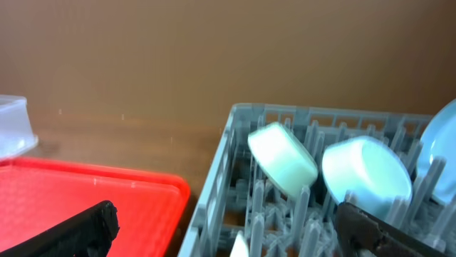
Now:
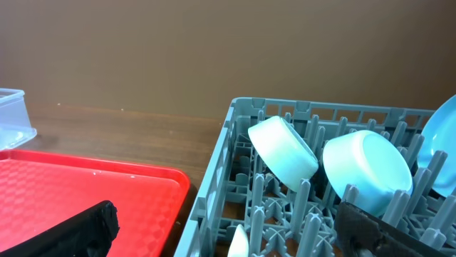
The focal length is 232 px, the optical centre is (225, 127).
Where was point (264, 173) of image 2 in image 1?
[264, 179]
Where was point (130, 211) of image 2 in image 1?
[131, 219]
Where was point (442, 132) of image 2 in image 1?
[441, 137]
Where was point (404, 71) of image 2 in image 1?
[402, 76]
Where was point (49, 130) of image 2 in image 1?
[50, 138]
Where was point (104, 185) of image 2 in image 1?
[105, 193]
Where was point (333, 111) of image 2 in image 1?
[332, 117]
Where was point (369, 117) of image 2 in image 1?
[368, 123]
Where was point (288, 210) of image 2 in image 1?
[289, 216]
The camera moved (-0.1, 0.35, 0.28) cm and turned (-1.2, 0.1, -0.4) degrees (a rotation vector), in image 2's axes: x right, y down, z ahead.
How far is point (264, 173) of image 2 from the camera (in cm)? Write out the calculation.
Same point in image 1: (264, 179)
Lens distortion: small
Without the rotation = (264, 179) rotated by (1.2, -0.1, 0.4) degrees = (263, 174)
Disparity in x = 263 - 264 = -1 px, too small to triangulate
Depth ≈ 37.8 cm
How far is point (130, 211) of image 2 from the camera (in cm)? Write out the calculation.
Same point in image 1: (131, 219)
Lens distortion: small
Without the rotation = (131, 219) rotated by (1.2, -0.1, 0.4) degrees = (131, 213)
Disparity in y = 213 - 211 = 2 px, too small to triangulate
Depth ≈ 33.2 cm
